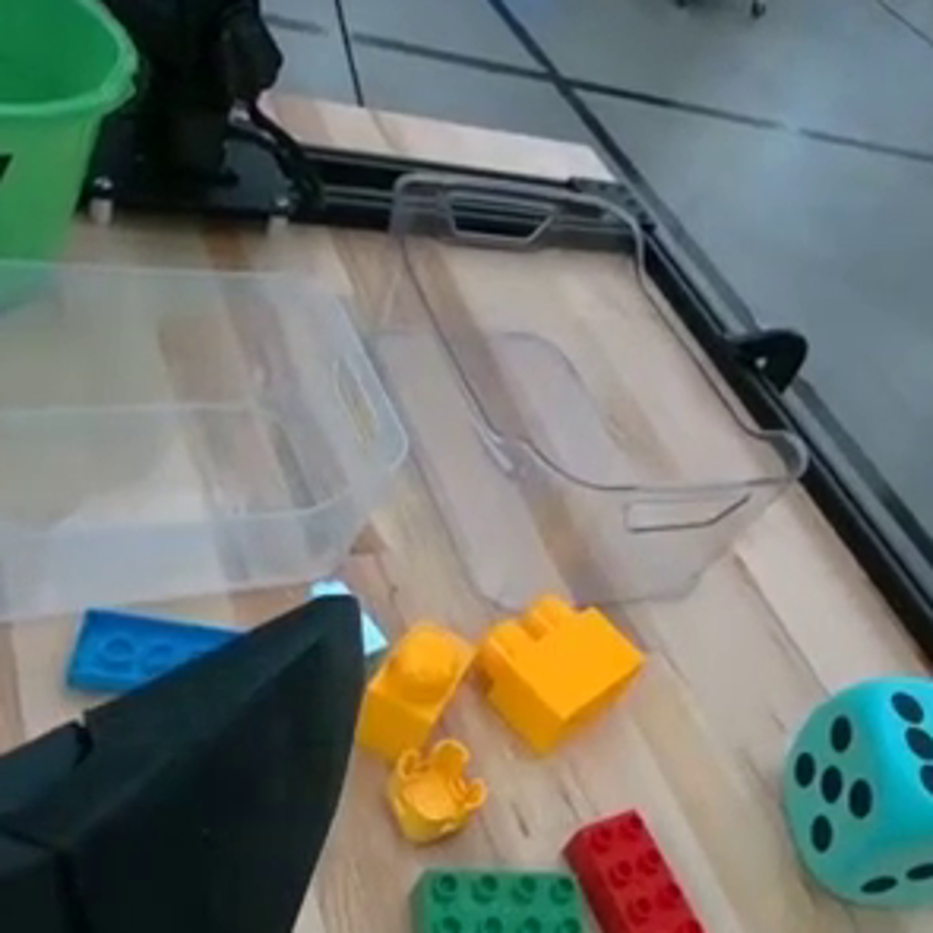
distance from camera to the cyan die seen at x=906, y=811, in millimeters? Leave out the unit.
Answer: 445
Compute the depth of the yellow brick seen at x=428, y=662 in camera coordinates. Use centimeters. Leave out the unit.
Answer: 42.6
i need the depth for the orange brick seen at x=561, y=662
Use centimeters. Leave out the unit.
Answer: 48.2
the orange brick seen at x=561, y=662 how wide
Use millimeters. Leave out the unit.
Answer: 68
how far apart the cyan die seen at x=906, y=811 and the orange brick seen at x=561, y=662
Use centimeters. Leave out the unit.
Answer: 16.6
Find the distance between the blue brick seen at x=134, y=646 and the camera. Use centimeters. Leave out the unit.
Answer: 41.7
